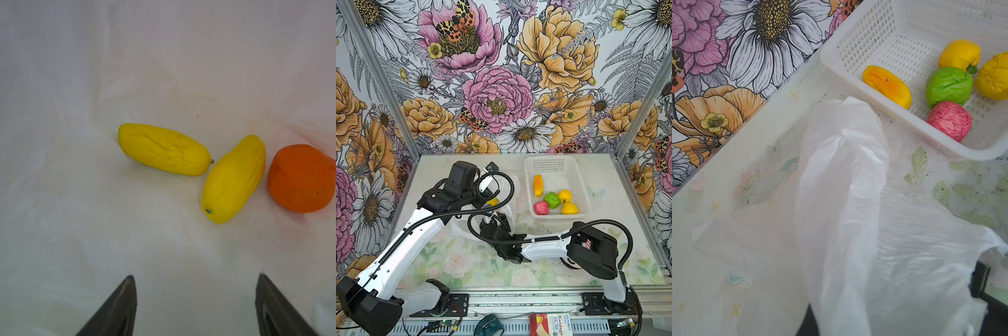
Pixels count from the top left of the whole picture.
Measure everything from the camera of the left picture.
[INFO] the orange fruit near 302,178 lateral offset from jaws: right 12.0 centimetres
[INFO] wrist-cam gripper alignment to the long yellow fruit near 164,150: left 3.5 centimetres, up 1.5 centimetres
[INFO] axial distance tip to the long yellow fruit near 164,150: 15.0 centimetres
[INFO] the plastic bag near 49,174 lateral side vs the fingertips: left
